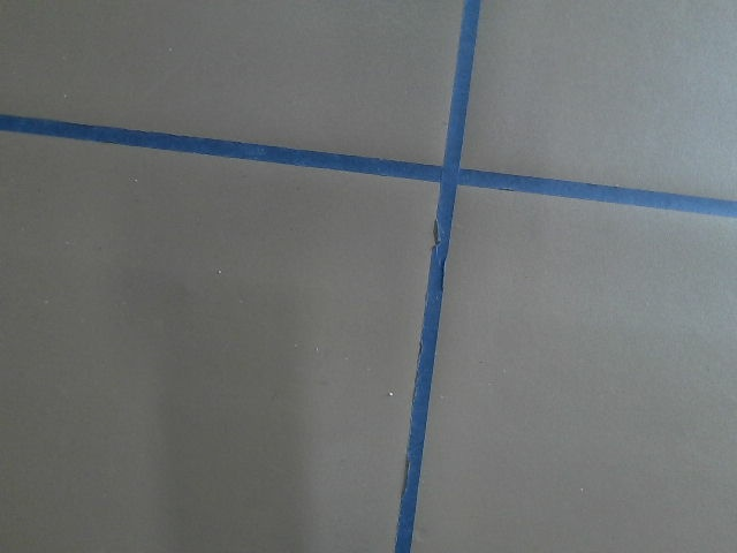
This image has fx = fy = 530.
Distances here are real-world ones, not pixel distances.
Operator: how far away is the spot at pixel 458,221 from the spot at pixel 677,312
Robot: Around 15.0 cm.
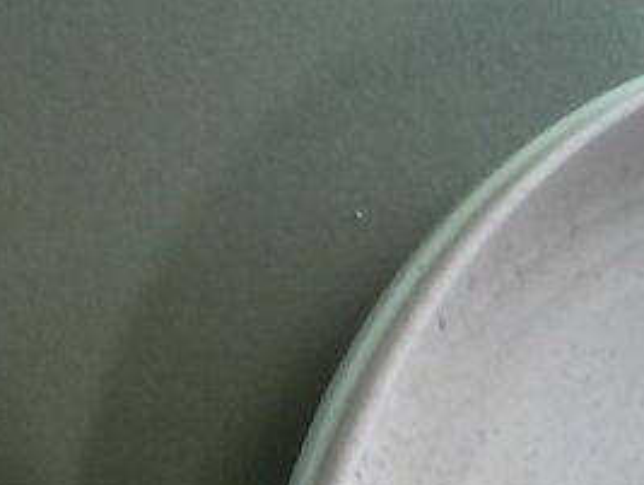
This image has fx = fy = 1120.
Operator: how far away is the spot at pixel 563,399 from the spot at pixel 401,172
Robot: Around 5.3 cm.
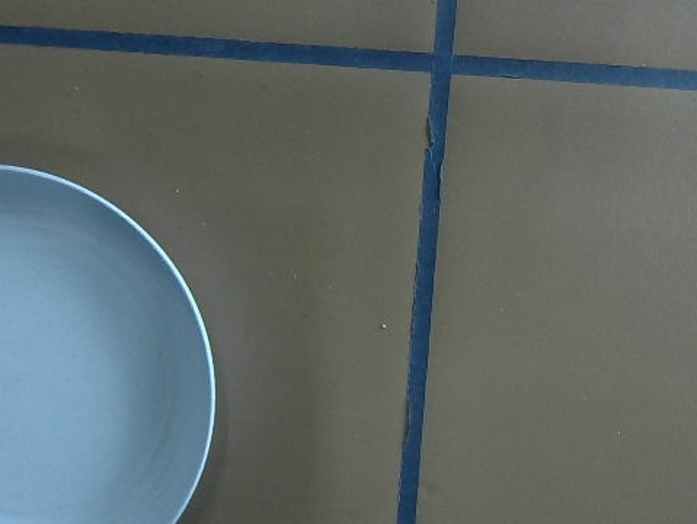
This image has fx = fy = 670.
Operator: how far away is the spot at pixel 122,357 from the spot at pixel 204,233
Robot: Around 7.8 cm.
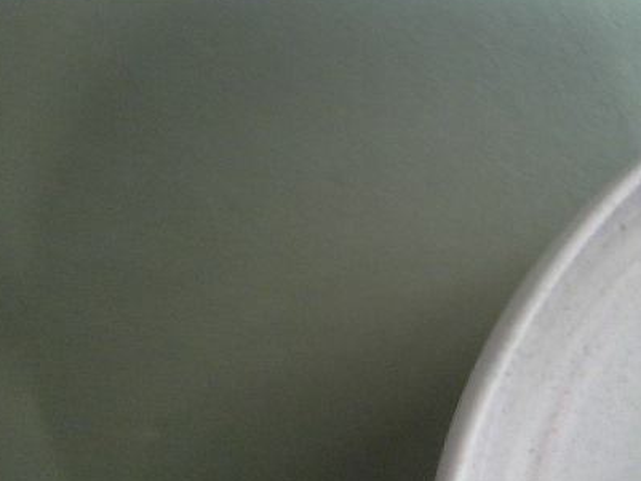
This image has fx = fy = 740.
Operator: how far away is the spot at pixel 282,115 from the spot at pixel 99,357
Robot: Around 8.8 cm.
